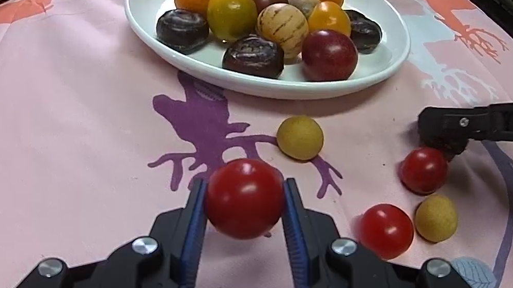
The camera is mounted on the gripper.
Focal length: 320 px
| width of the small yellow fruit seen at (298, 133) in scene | 0.027 meters |
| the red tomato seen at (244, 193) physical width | 0.028 meters |
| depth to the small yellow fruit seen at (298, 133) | 0.175 meters |
